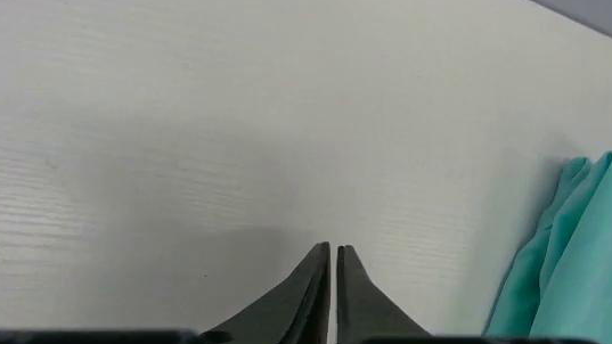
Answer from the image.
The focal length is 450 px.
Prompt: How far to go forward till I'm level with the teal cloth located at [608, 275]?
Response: 4.2cm.

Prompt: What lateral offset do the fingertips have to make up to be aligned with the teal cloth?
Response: Approximately 14.4cm to the right.

